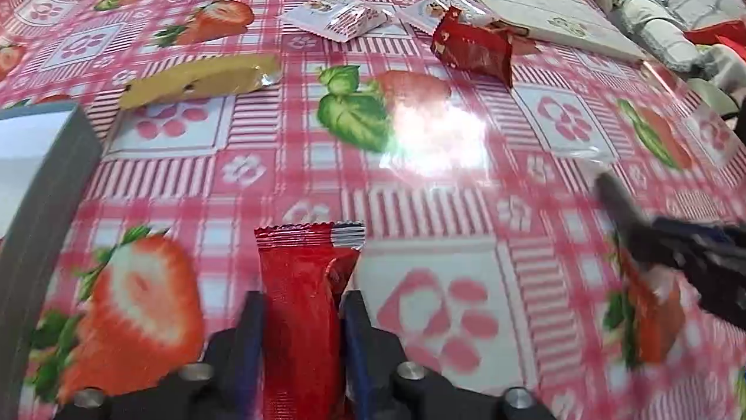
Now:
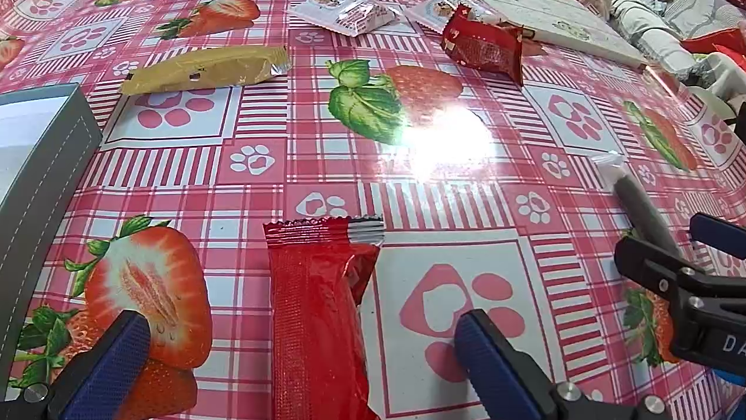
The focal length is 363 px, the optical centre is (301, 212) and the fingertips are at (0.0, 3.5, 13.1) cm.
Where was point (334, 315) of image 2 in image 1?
[316, 314]
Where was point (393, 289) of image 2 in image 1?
[373, 291]
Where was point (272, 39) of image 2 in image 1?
[266, 46]
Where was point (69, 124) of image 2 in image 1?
[72, 141]
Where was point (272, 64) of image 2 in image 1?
[264, 73]
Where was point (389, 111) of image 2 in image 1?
[375, 118]
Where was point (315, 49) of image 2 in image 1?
[307, 55]
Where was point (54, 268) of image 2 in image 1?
[62, 276]
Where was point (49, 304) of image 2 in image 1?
[59, 309]
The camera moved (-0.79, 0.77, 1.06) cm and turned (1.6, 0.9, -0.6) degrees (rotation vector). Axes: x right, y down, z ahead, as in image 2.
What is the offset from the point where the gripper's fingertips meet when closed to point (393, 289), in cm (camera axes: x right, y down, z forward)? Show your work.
Match in image 1: (373, 291)
Lens distortion: too large to triangulate
Depth: about 12.2 cm
Right of the camera: about 3.2 cm
Down from the camera: about 2.7 cm
From the fingertips = (right, down, depth) - fingertips = (3.2, 2.7, 12.2) - (0.0, 3.5, 13.1) = (3.2, -0.8, -0.9) cm
Between the fingers? maybe
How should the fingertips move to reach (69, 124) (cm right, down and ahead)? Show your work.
Match in image 1: (72, 141)
Lens distortion: too large to triangulate
Depth: about 13.7 cm
Right of the camera: about -10.5 cm
Down from the camera: about -4.0 cm
From the fingertips = (right, down, depth) - fingertips = (-10.5, -4.0, 13.7) - (0.0, 3.5, 13.1) = (-10.5, -7.5, 0.6) cm
Between the fingers? no
